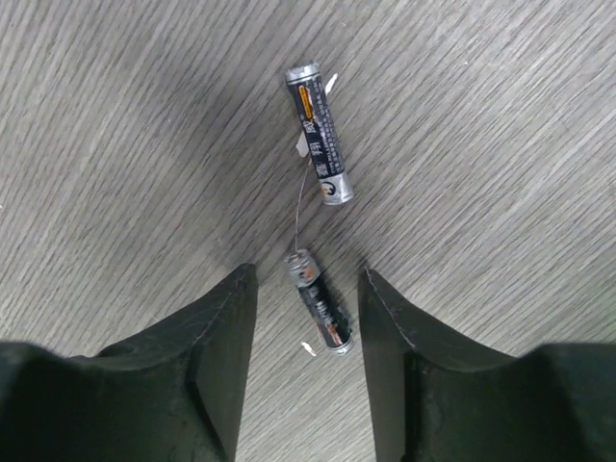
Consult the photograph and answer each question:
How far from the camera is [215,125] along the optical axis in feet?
0.430

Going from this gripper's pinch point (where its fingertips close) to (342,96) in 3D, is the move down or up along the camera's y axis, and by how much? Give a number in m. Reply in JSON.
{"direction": "up", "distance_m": 0.058}

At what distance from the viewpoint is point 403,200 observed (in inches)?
5.44

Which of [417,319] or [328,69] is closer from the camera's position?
[417,319]

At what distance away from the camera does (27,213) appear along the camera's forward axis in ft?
0.481

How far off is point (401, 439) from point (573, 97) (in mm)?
110

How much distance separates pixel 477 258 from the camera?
5.72 inches

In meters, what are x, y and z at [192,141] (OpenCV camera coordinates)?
(-0.037, -0.028, 0.133)

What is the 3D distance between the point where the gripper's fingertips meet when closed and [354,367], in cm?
4.6

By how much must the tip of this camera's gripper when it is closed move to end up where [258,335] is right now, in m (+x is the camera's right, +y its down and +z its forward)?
(-0.019, 0.024, 0.014)

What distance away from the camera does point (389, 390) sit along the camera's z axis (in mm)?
90

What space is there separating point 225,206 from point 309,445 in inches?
4.66

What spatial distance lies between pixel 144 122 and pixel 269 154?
0.132ft

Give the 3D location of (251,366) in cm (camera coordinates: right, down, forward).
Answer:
(-2.3, 5.5, 17.0)

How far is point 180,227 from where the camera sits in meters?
0.146

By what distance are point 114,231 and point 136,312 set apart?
3.4cm

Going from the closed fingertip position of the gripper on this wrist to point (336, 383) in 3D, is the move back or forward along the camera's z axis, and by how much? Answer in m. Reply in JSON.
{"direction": "forward", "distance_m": 0.022}

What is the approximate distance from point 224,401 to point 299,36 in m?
0.100

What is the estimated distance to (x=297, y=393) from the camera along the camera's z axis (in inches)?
6.90

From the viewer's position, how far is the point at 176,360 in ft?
0.226

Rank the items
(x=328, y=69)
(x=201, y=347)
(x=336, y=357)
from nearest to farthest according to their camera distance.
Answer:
1. (x=201, y=347)
2. (x=328, y=69)
3. (x=336, y=357)

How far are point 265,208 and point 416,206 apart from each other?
51mm

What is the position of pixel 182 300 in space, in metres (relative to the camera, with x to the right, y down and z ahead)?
(-0.048, 0.027, 0.159)

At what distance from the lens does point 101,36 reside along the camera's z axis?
4.80 inches

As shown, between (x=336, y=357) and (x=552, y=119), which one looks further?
(x=336, y=357)

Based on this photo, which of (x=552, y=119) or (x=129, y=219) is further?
(x=129, y=219)

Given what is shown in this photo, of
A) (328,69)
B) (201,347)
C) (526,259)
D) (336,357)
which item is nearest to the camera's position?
(201,347)
